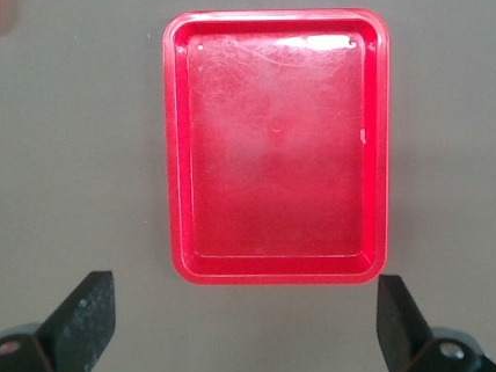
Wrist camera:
1. Determine if the end effector, advanced 0.9 m along its pointing direction, would still be short of the tray at (278, 93).
a: Yes
b: No
b
2. to point at the tray at (278, 93) how must the gripper move in left right and up down
a: right: 0.013 m, up: 0.048 m
b: right: 0.013 m, down: 0.048 m
a
